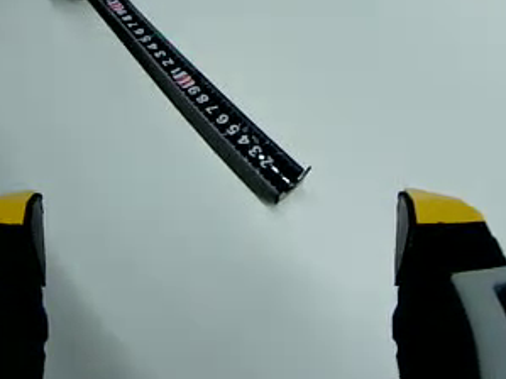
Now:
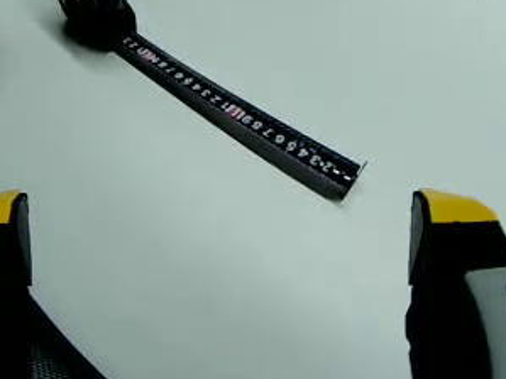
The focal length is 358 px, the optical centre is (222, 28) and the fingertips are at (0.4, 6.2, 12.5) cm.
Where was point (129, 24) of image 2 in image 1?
out of view
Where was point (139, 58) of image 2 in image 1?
[107, 8]
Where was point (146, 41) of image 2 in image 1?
out of view
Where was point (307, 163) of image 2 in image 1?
[244, 153]
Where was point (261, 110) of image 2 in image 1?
[211, 83]
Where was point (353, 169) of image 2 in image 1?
[295, 172]
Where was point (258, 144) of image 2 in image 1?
[199, 121]
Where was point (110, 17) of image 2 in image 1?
out of view
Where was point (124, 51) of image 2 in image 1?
out of view
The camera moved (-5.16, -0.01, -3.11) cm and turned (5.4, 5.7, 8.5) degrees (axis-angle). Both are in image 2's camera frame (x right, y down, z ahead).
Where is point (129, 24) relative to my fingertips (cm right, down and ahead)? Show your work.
Match in image 1: out of view, so can't triangulate
Depth ~ 32.9 cm
Right of the camera ~ -8.8 cm
Down from the camera ~ -0.4 cm
Offset = (right, down, depth) - fingertips = (-8.8, -0.4, 32.9) - (0.4, 6.2, 12.5) = (-9.2, -6.6, 20.4) cm
Would the fingertips close on that exact spot? no
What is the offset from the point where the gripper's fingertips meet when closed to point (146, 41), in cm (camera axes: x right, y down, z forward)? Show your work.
Match in image 1: out of view, so can't triangulate
Depth ~ 32.6 cm
Right of the camera ~ -7.1 cm
Down from the camera ~ 1.2 cm
Offset = (right, down, depth) - fingertips = (-7.1, 1.2, 32.6) - (0.4, 6.2, 12.5) = (-7.5, -5.0, 20.1) cm
Would the fingertips close on that exact spot? no
